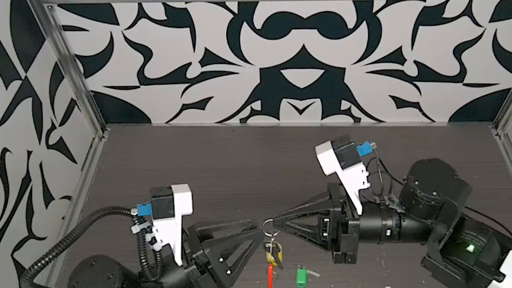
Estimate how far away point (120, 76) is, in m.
1.149
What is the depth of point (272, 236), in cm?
54.8
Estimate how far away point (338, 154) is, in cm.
49.4
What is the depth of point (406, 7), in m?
1.001
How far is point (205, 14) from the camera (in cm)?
101.7
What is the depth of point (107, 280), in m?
0.443
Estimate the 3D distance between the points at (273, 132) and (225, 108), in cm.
15.6
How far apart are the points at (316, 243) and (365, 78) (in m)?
0.734
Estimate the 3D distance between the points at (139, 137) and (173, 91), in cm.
17.7
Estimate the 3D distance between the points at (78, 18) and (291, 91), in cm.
55.8
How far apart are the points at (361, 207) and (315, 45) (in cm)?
67.9
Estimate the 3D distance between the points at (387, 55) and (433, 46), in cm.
11.6
